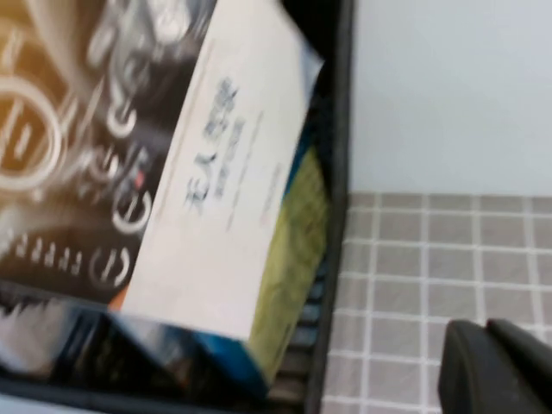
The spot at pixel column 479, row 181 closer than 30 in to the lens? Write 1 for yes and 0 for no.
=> 1
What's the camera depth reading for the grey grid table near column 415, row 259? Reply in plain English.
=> The grey grid table near column 415, row 259 appears at a camera distance of 20.7 in.
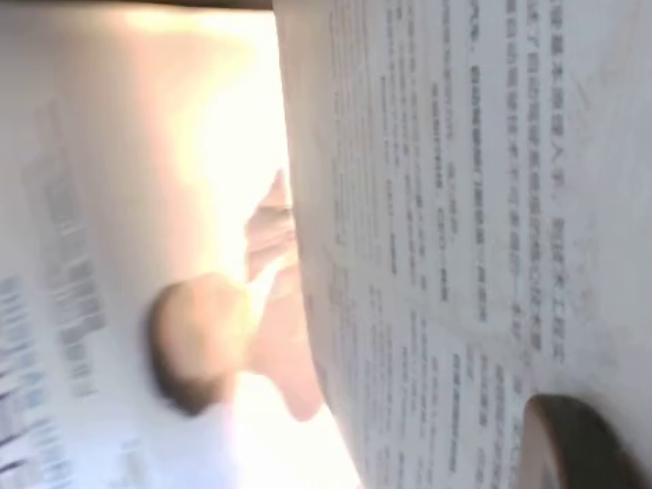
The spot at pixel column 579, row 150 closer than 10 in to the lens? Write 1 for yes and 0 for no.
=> 1
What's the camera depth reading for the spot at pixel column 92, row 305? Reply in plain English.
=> The spot at pixel column 92, row 305 appears at a camera distance of 11.8 in.
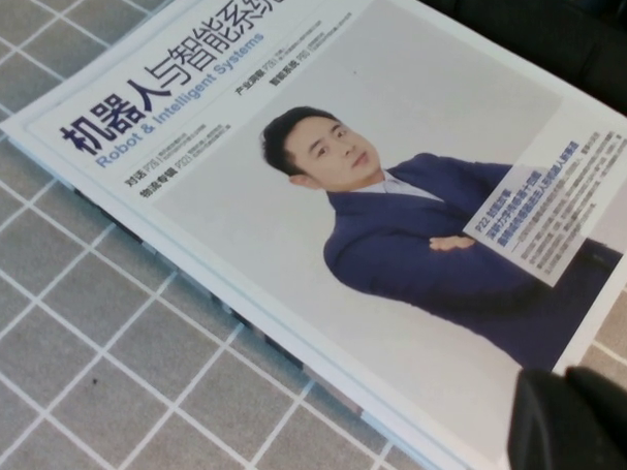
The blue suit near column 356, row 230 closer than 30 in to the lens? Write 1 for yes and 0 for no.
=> 1
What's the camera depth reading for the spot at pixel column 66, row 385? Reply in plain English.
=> The spot at pixel column 66, row 385 appears at a camera distance of 12.3 in.
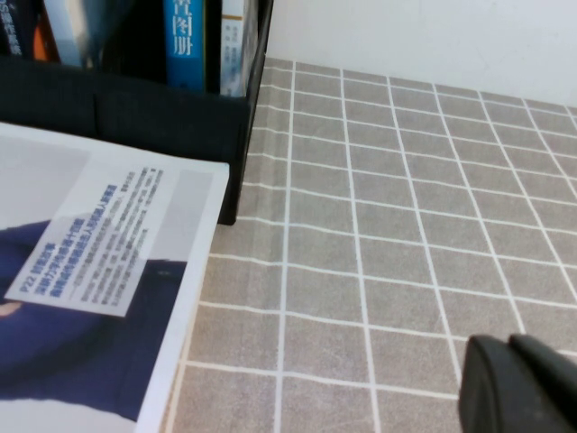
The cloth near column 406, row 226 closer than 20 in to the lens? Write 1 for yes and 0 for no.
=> 1
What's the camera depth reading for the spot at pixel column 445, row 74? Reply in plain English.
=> The spot at pixel column 445, row 74 appears at a camera distance of 22.8 in.
